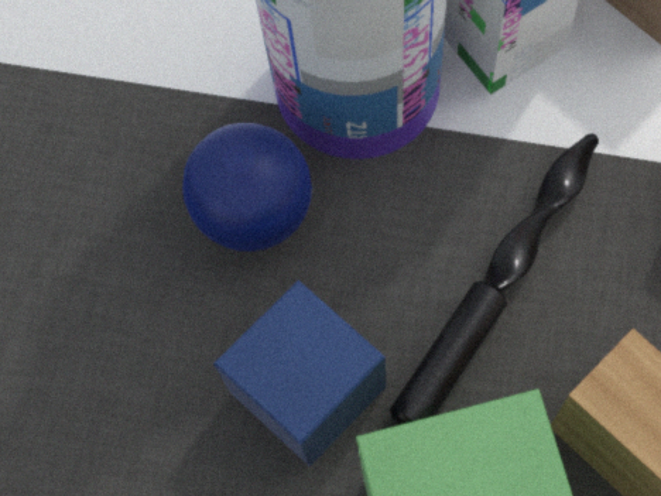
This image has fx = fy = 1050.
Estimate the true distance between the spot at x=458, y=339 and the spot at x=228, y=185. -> 83 mm.
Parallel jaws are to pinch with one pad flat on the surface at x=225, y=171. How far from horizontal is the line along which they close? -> 73°.
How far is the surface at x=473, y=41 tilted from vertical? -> 0°.
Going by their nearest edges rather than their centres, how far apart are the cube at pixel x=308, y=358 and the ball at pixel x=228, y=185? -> 20 mm.
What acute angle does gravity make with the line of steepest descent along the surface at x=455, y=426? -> 90°.
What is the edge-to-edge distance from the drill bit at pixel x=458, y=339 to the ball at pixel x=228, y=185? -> 55 mm.
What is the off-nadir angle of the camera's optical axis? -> 23°.
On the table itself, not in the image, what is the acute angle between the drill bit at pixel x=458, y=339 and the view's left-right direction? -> 56°.
